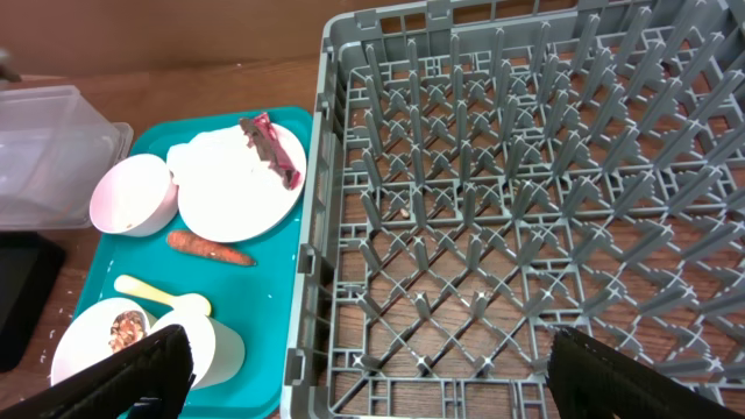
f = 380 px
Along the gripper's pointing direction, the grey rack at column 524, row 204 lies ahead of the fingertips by 27.8 cm.
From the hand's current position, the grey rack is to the right.
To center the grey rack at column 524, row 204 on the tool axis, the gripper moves 15.5 cm to the right and 8.4 cm down.
